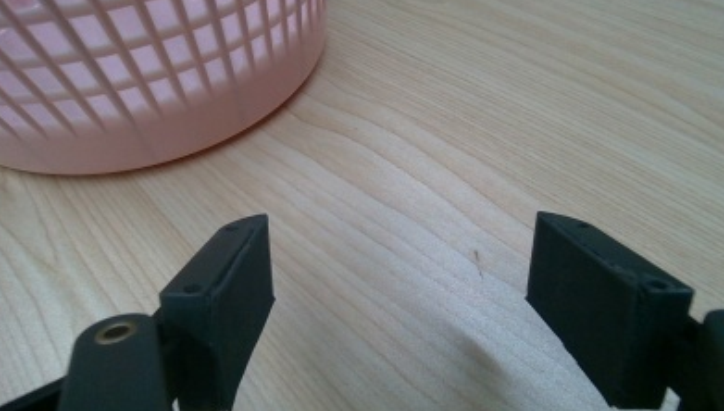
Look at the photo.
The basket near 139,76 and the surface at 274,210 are 6.3 cm apart.
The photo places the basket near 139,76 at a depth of 12.9 cm.
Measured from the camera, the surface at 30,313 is 13.1 cm away.
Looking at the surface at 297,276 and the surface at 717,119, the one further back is the surface at 717,119.
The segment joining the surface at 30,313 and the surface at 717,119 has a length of 28.1 cm.
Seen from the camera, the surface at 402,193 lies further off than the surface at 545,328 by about 3.2 cm.
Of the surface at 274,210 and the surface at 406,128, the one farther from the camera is the surface at 406,128.
